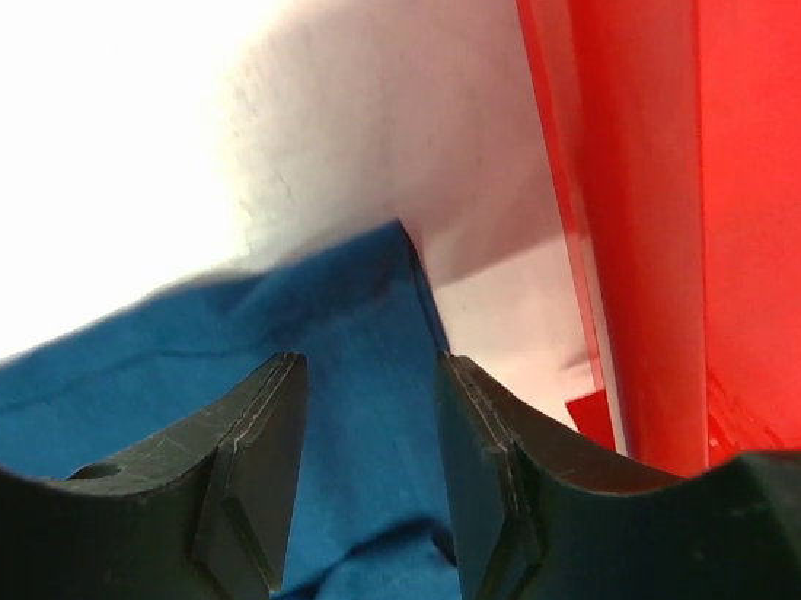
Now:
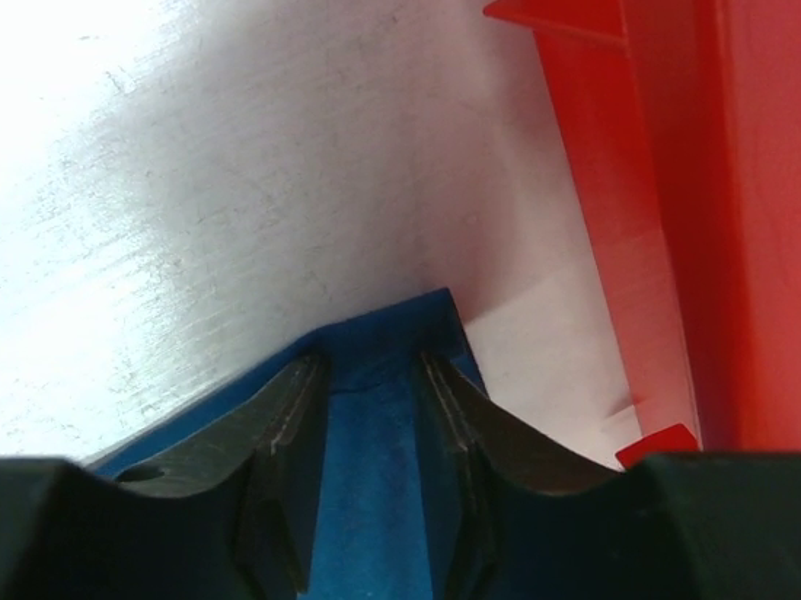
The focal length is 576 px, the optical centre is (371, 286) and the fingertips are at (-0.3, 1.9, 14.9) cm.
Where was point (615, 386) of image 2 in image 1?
[572, 340]
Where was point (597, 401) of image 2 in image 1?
[555, 352]
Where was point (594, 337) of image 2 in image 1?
[555, 284]
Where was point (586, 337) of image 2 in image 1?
[546, 283]
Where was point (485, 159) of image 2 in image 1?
[455, 83]
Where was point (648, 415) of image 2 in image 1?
[598, 374]
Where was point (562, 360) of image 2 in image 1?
[521, 304]
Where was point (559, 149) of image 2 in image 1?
[529, 83]
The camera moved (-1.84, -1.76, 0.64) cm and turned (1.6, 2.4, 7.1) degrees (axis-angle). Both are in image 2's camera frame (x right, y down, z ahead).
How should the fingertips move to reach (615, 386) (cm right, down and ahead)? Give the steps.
Same point in image 1: (572, 340)
Lens distortion: small
Without the rotation = (572, 340) rotated by (-1.6, -2.4, -7.1) degrees = (552, 332)
Parallax in x = 552 − 615 = -63 px
Pixels from centre = 552 − 371 = 181 px
Depth = (focal length × move right − pixels from centre × move ahead) ÷ parallax = (576 × (-1.84) − 181 × 0.64) ÷ (-63) = (-1059.84 − 115.84) ÷ (-63) = -1175.68 ÷ (-63) = 18.7 cm
Right of the camera = (x − centre x) × depth ÷ focal length = (615 − 371) × 18.7 ÷ 576 = 7.9 cm
Down from the camera = (y − centre y) × depth ÷ focal length = (386 − 286) × 18.7 ÷ 576 = 3.2 cm
From the fingertips = (right, down, depth) − fingertips = (7.9, 3.2, 18.7) − (-0.3, 1.9, 14.9) = (8.2, 1.3, 3.8) cm
Between the fingers? no
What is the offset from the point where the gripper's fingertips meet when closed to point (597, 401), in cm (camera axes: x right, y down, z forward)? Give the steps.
Same point in image 1: (555, 352)
Lens distortion: small
Without the rotation = (555, 352) rotated by (-1.6, -2.4, -7.1) degrees = (537, 346)
Parallax in x = 537 − 597 = -60 px
Pixels from centre = 537 − 371 = 166 px
Depth = (focal length × move right − pixels from centre × move ahead) ÷ parallax = (576 × (-1.84) − 166 × 0.64) ÷ (-60) = (-1059.84 − 106.24) ÷ (-60) = -1166.08 ÷ (-60) = 19.4 cm
Right of the camera = (x − centre x) × depth ÷ focal length = (597 − 371) × 19.4 ÷ 576 = 7.6 cm
Down from the camera = (y − centre y) × depth ÷ focal length = (401 − 286) × 19.4 ÷ 576 = 3.9 cm
From the fingertips = (right, down, depth) − fingertips = (7.6, 3.9, 19.4) − (-0.3, 1.9, 14.9) = (7.9, 2.0, 4.5) cm
Between the fingers? no
